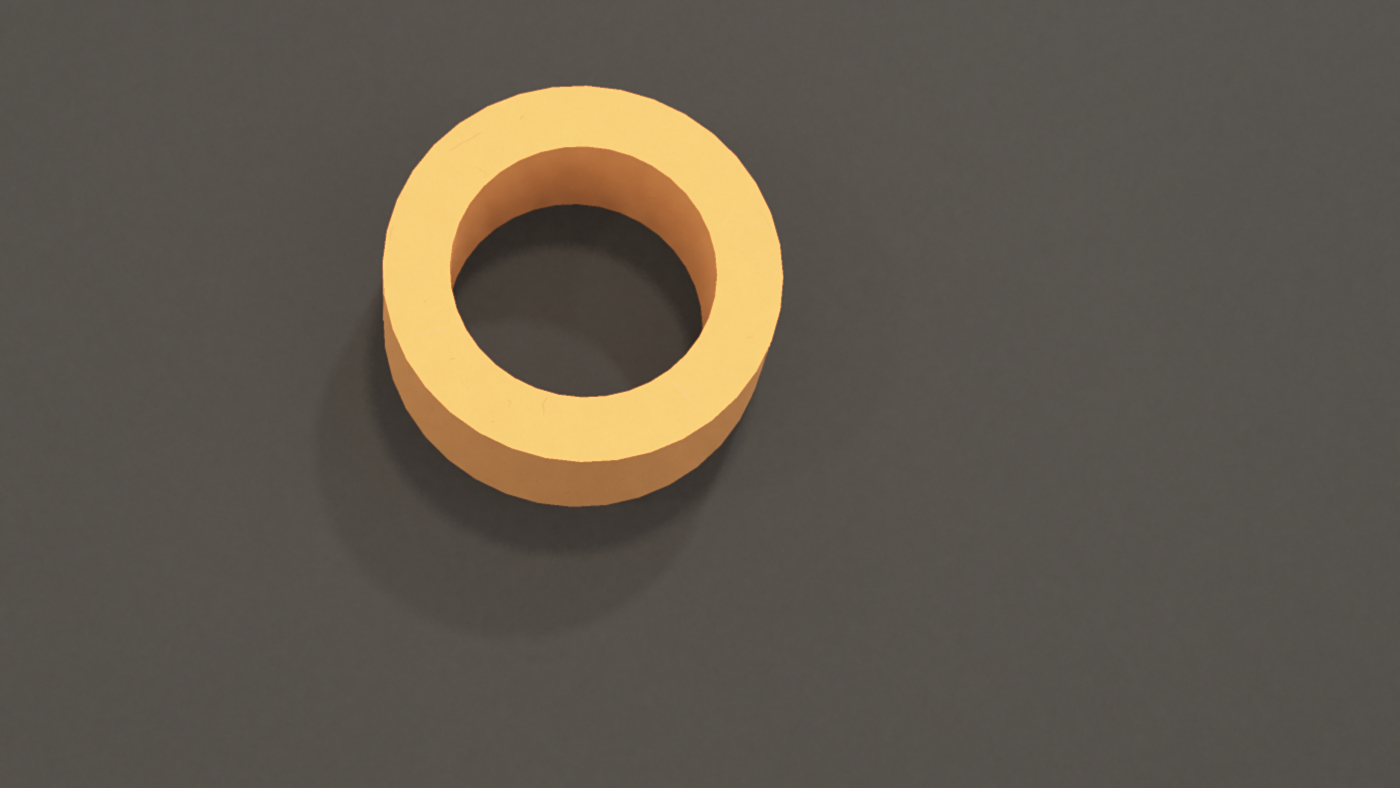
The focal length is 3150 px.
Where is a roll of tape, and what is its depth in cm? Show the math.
Location: (627, 178)
Edges: (519, 496), (634, 94)
Apparent span = sqrt((634 - 519)**2 + (496 - 94)**2) = 418 px
True span ~ 5.1 cm
Distance = focal length * true span / apparent span = 3150 * 5.1 / 418 = 38.4 cm
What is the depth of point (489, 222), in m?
0.393
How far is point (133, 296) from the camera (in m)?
0.390
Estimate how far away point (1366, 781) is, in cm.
38.5
